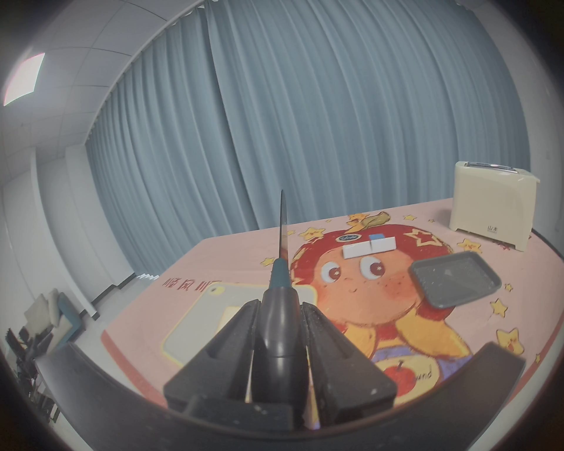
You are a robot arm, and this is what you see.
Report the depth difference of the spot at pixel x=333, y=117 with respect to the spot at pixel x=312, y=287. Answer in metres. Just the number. 0.523
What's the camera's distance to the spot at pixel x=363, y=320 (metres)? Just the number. 0.176
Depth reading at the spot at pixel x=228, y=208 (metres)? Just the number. 1.170
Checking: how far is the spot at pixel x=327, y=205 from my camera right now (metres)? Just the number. 1.024
